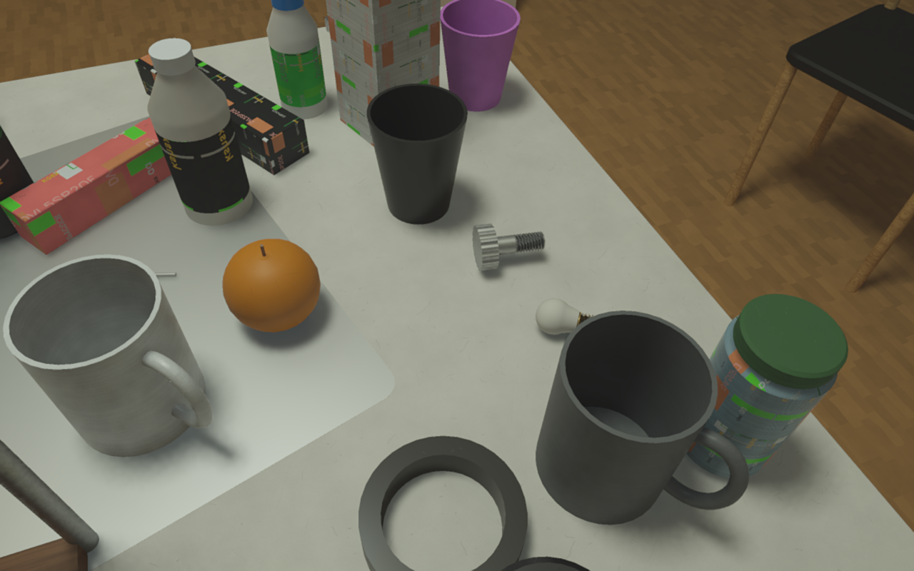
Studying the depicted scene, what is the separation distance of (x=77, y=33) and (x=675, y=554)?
2.612 metres

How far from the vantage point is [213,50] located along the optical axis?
780mm

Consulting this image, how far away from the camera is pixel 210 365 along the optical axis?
1.630 feet

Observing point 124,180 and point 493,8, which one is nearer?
point 124,180

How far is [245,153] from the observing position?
2.129 feet

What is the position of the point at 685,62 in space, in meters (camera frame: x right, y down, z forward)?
(0.798, -0.778, 2.322)

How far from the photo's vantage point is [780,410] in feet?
1.238

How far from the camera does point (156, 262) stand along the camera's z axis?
56.2 centimetres

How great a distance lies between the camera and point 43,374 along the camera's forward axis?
14.67 inches

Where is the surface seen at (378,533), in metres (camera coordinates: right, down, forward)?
(-0.046, 0.148, 0.396)

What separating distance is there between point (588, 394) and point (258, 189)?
36.1 centimetres

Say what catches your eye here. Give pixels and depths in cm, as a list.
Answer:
- bottle (197,137): 52.2 cm
- mug (120,380): 38.9 cm

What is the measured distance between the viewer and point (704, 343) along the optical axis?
0.525 metres

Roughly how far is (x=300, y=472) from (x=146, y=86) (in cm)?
48.3

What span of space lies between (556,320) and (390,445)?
0.155 meters

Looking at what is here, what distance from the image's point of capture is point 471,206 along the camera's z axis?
619 millimetres

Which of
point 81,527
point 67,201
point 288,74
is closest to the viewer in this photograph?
point 81,527

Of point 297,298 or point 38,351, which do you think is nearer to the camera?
point 38,351
